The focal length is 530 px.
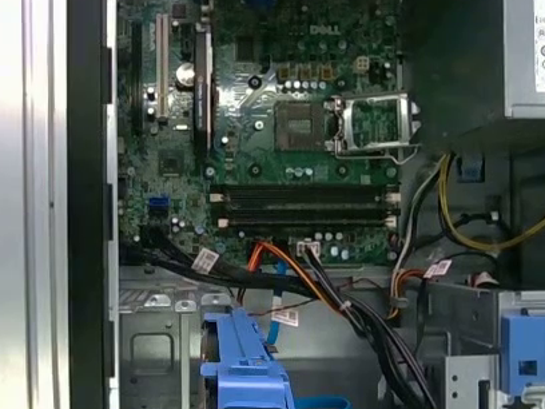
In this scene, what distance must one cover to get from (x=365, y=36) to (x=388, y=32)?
21 mm

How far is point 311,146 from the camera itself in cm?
46.4

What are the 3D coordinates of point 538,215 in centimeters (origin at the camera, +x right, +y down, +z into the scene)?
(21.7, 1.0, 46.1)

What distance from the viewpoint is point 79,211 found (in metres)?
0.28

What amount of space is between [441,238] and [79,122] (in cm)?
33.3

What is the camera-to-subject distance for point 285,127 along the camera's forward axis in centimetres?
46.2

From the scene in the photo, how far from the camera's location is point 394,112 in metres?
0.48

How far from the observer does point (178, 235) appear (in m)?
0.44

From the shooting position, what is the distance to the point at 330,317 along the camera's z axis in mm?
478

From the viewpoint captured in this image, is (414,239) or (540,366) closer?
(540,366)

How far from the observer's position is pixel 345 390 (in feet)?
1.55

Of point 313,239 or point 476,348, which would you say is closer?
point 476,348

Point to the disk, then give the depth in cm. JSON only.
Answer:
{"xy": [247, 385], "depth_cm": 13.2}

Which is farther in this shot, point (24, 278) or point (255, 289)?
point (24, 278)

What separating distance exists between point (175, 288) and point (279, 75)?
0.20 meters

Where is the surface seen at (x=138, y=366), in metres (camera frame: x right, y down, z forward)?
(-0.115, 0.140, 0.440)

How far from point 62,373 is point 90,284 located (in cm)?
20.6

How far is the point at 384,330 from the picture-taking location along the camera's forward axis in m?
0.39
